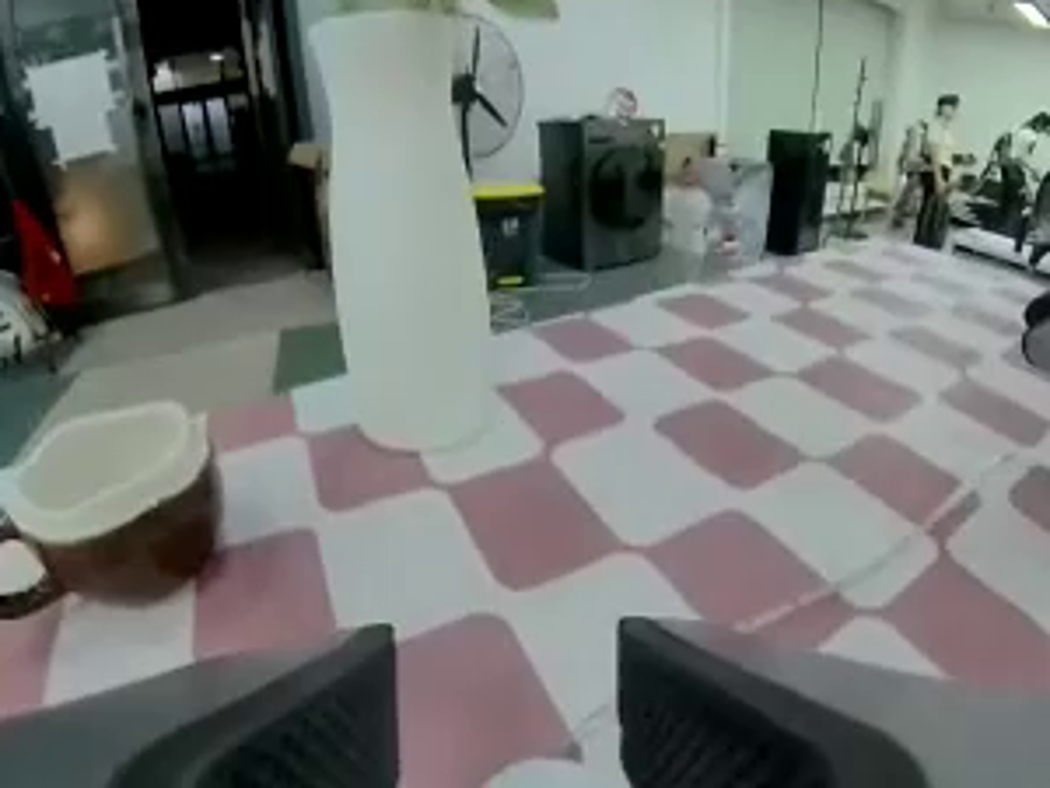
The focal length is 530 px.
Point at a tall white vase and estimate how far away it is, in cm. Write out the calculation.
Pixel: (404, 229)
Endpoints: (329, 238), (475, 222)
Span in pixels = sqrt((475 - 329)^2 + (238 - 222)^2) = 147 px
Actual span ≈ 7.9 cm
Depth = focal length * actual span / span in pixels = 530 * 7.9 / 147 = 28.5 cm
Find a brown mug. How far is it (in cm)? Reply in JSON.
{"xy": [117, 502], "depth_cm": 18.6}
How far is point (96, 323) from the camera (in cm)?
264.3
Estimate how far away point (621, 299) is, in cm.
267.7
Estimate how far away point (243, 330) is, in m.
2.42
